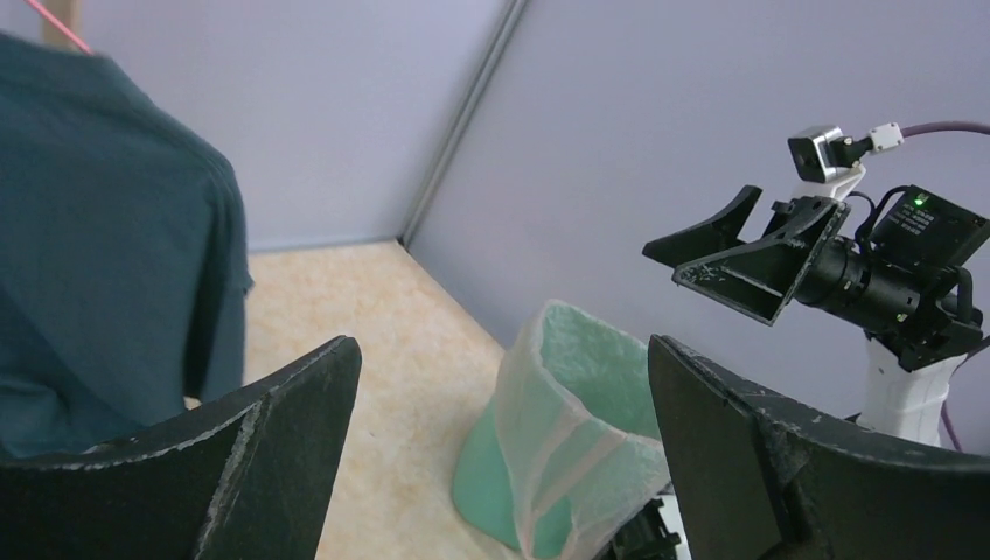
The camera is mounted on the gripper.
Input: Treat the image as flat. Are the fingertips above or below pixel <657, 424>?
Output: In the image, the fingertips are above pixel <657, 424>.
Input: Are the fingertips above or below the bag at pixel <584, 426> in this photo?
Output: The fingertips appear above the bag at pixel <584, 426> in the photo.
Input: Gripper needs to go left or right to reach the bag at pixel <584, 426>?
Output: Looks like right.
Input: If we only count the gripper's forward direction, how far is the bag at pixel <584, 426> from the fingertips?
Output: 13.9cm or so.
